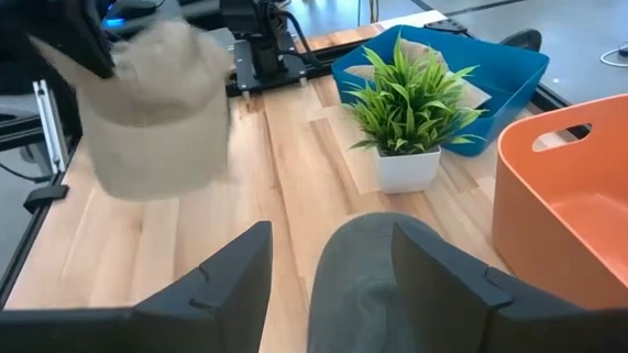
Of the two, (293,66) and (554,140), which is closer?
(554,140)

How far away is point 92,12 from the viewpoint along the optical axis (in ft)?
0.953

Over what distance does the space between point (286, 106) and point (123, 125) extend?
318 millimetres

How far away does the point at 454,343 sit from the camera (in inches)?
2.89

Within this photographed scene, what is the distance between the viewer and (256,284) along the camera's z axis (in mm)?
80

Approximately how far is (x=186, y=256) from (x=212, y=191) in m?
0.104

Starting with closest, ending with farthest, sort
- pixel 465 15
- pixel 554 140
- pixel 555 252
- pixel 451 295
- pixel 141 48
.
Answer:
pixel 451 295 < pixel 555 252 < pixel 141 48 < pixel 554 140 < pixel 465 15

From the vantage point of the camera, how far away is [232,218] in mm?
445

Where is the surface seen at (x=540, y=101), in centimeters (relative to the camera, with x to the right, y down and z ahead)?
(32.5, -10.7, 51.8)

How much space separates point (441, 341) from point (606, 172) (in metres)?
0.408

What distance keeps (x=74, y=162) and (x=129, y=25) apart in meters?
0.428

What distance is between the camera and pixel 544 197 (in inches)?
15.45

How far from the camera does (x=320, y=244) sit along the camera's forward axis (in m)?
0.401

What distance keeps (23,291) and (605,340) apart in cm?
53.1

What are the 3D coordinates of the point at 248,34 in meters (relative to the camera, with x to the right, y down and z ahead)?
(-0.113, -0.242, 0.604)

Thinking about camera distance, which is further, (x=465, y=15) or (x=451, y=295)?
(x=465, y=15)

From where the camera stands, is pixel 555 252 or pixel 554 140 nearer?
pixel 555 252

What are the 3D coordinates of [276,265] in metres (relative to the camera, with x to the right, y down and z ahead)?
(-0.041, 0.097, 0.388)

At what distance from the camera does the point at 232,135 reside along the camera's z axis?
0.572m

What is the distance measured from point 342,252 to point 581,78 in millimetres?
2457

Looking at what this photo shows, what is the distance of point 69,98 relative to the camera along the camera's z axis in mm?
607

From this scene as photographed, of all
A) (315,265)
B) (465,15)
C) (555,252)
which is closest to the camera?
(555,252)

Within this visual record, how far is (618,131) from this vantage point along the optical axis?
350 millimetres
